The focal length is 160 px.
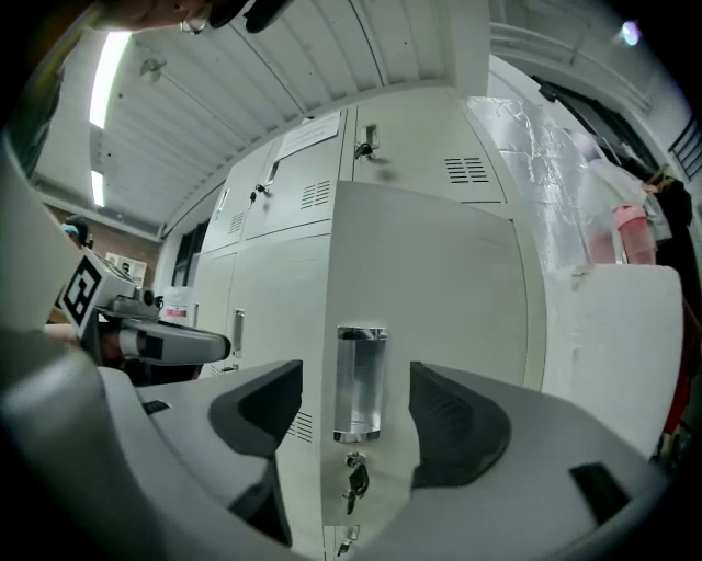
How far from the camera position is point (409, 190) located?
0.810ft

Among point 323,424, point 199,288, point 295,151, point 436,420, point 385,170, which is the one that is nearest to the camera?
point 436,420

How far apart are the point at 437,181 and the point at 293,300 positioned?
320 millimetres

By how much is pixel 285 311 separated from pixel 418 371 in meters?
0.256

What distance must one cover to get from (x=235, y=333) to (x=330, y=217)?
334 mm

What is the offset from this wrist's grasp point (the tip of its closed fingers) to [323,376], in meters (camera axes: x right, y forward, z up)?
(-0.039, 0.131, -0.097)

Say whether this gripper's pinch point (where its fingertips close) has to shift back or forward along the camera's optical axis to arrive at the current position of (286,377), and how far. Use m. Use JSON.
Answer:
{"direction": "back", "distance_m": 0.032}

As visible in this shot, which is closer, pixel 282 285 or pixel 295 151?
pixel 282 285

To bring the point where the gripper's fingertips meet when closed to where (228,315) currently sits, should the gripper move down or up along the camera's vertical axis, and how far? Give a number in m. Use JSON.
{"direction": "down", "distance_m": 0.032}

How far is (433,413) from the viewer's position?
6.3 cm

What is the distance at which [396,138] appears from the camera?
0.280m

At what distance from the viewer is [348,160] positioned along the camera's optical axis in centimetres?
31.0

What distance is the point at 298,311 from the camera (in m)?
0.275

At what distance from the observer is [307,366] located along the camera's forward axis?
0.249m

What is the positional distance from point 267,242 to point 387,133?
0.366 meters

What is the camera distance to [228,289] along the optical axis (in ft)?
1.210

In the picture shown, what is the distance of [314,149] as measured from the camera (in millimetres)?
364

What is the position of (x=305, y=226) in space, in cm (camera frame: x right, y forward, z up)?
(-9.2, 31.0, 10.8)

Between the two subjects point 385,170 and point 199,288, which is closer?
point 385,170

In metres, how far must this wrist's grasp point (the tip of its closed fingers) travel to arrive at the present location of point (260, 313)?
0.270

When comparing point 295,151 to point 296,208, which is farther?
point 295,151

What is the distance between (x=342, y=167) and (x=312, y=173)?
3.15 inches

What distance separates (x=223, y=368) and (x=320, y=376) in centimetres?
30.1

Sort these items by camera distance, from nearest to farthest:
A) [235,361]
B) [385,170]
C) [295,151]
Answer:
[385,170], [235,361], [295,151]

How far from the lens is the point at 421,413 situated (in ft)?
0.245

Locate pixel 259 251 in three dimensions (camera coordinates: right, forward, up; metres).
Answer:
(-0.213, 0.348, 0.068)

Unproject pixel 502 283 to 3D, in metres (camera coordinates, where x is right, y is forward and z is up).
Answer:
(0.194, 0.171, -0.003)
